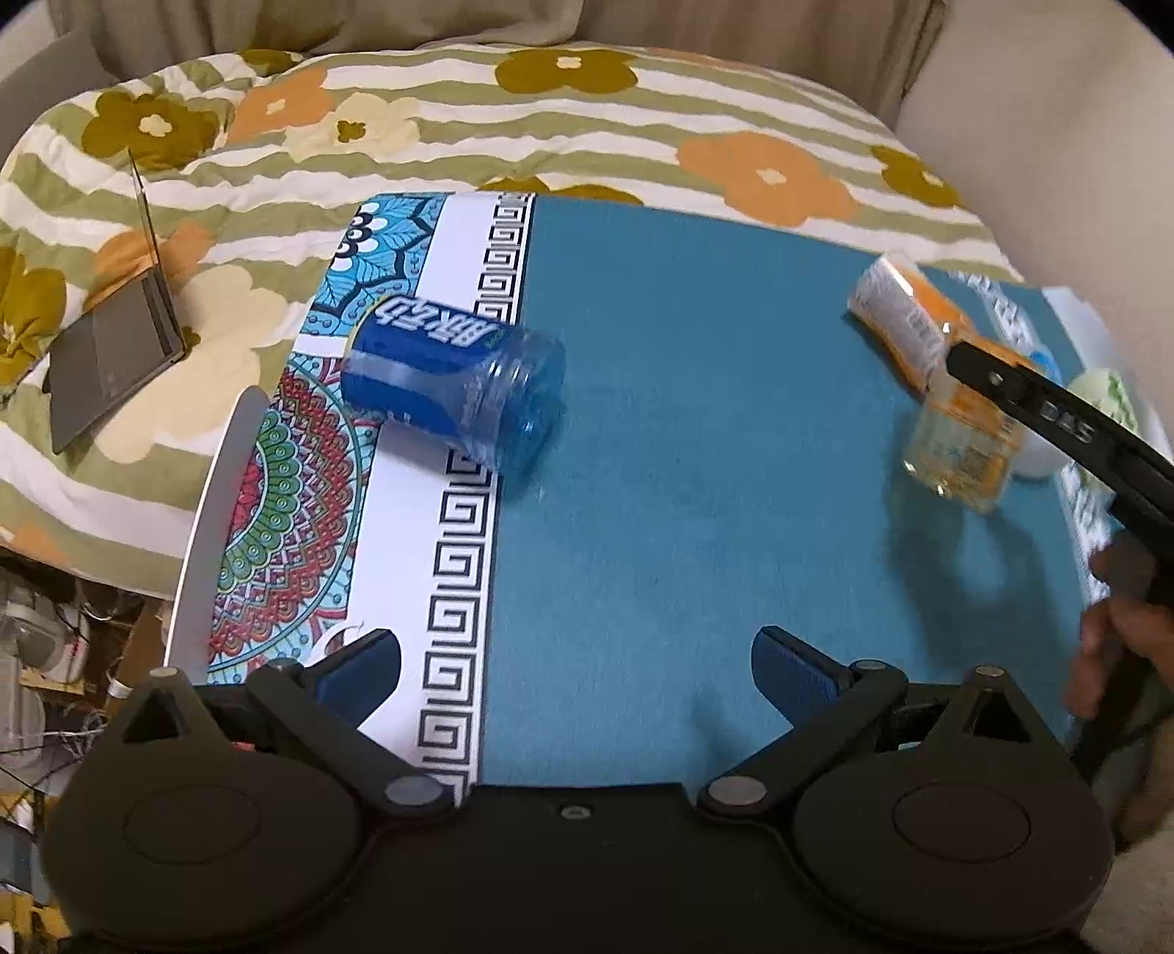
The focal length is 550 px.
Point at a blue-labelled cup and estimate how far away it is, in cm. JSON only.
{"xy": [452, 379], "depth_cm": 20.9}
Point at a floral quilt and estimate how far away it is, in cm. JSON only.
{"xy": [514, 111], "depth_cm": 73.4}
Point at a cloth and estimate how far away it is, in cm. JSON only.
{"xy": [698, 441], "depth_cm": 27.5}
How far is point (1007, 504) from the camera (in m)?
0.277
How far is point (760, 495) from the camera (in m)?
0.265
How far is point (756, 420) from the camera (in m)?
0.283
